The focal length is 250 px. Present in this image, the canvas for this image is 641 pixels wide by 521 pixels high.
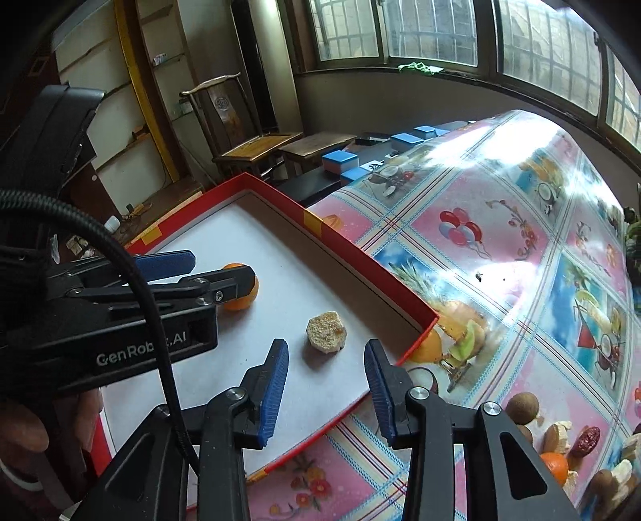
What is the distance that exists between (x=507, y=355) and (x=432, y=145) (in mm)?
257

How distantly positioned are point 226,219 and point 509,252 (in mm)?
299

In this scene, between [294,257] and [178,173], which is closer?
[294,257]

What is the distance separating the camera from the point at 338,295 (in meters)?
0.180

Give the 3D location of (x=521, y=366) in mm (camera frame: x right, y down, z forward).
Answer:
(141, 58, 126)

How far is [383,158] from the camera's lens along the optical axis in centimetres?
29.9

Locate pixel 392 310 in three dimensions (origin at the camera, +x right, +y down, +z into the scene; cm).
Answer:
(4.8, 1.8, 16.7)

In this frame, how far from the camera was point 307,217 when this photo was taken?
0.203 m

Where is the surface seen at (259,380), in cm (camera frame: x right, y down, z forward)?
(-2.4, 3.6, 8.6)

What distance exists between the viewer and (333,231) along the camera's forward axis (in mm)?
182

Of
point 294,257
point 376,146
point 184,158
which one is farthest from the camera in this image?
point 184,158

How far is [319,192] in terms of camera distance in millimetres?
276

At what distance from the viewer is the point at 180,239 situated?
247mm

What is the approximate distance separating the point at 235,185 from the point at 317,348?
8.64 inches

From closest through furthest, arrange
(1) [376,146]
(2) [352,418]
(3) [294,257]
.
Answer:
(2) [352,418] → (3) [294,257] → (1) [376,146]

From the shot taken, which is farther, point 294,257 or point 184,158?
point 184,158

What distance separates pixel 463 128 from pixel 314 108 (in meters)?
1.628

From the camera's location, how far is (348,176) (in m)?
0.269

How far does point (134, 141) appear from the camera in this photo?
111.8 centimetres

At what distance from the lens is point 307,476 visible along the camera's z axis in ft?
0.365

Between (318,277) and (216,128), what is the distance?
5.068ft

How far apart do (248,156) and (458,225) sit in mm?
1260

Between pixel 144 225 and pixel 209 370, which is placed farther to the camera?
pixel 144 225
